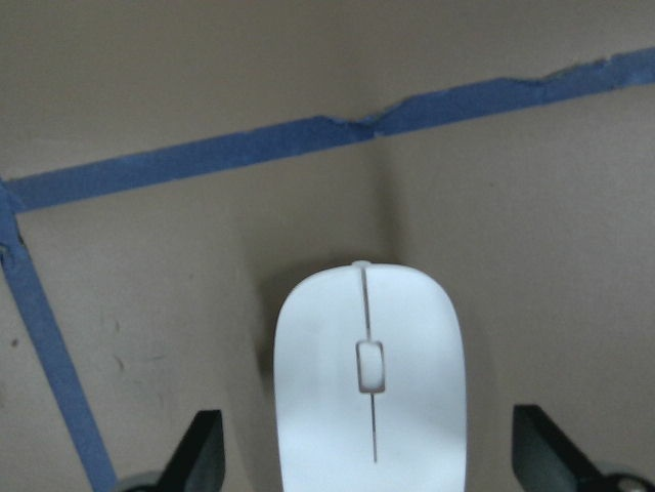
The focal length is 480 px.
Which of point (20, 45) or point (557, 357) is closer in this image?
point (20, 45)

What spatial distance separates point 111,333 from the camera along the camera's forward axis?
0.156 meters

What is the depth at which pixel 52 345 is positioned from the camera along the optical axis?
156 mm

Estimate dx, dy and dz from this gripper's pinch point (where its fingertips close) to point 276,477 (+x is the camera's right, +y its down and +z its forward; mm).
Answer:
(-31, 27, 15)

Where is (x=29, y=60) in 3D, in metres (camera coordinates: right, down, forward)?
(-0.084, -0.052, 0.133)

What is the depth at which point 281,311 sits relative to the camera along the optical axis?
14.1 cm

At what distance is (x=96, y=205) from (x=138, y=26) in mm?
53

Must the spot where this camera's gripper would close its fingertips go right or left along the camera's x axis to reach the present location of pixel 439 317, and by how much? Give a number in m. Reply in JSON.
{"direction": "right", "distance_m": 0.020}

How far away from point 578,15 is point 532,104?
0.027 meters

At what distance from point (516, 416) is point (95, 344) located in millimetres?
135

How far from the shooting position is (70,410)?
0.536 feet

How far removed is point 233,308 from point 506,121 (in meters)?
0.103

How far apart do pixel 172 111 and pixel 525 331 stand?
0.437 feet

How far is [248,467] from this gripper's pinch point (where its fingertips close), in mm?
49

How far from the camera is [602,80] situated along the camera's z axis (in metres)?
0.140

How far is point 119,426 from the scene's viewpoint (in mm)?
166

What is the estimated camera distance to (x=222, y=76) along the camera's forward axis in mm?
136

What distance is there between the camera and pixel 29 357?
0.516 ft

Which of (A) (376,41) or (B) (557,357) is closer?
(A) (376,41)

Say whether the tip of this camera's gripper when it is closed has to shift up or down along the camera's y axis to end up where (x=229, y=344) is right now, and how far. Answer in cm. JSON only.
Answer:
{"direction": "up", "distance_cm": 2.5}

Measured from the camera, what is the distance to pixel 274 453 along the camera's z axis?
172 millimetres

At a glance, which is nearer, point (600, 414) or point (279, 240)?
point (279, 240)

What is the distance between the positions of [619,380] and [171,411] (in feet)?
0.520

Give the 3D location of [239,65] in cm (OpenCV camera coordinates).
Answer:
(-2.5, -5.1, 13.5)

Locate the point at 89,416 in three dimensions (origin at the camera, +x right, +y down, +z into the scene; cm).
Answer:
(-8.3, 5.9, 16.4)
